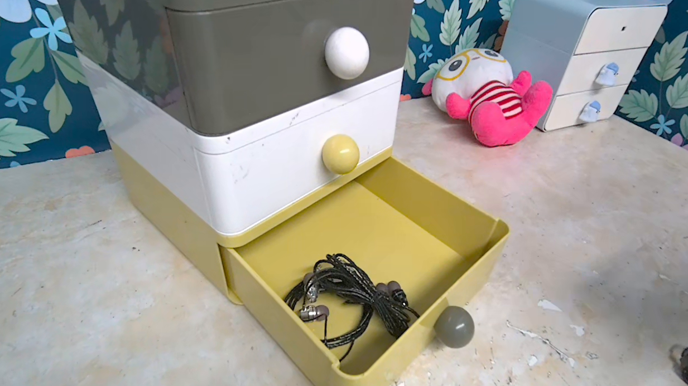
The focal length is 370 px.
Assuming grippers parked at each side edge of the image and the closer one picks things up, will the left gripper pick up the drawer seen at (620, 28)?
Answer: no
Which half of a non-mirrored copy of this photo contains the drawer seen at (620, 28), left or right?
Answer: right
